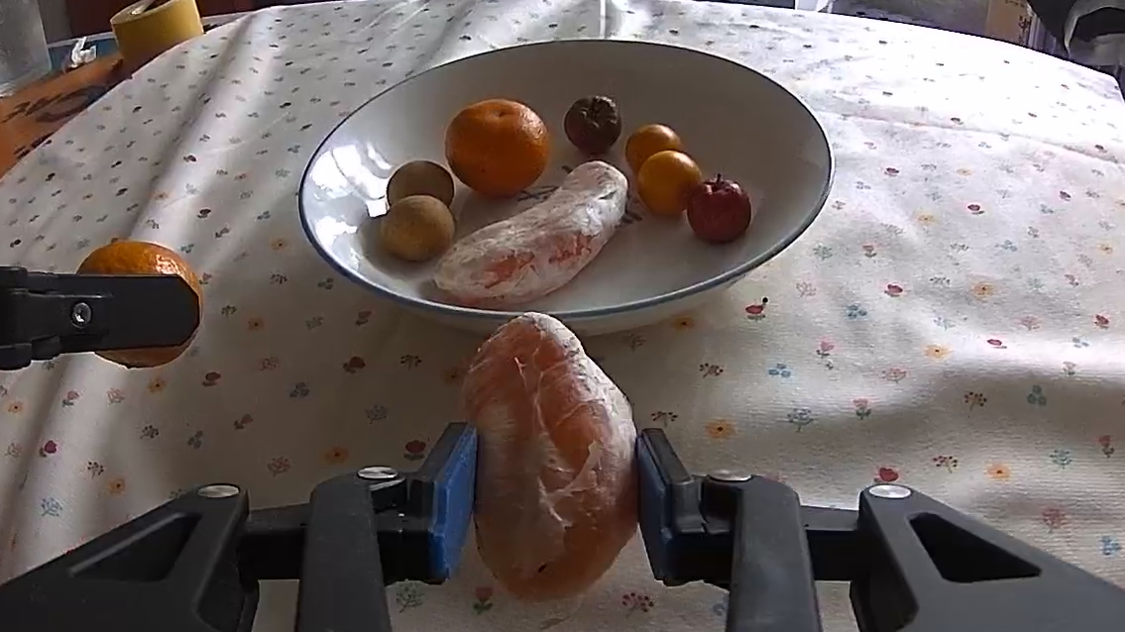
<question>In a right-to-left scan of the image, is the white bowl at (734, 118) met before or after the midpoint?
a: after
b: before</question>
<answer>b: before</answer>
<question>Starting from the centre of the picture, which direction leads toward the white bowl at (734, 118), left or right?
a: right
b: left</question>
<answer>a: right</answer>
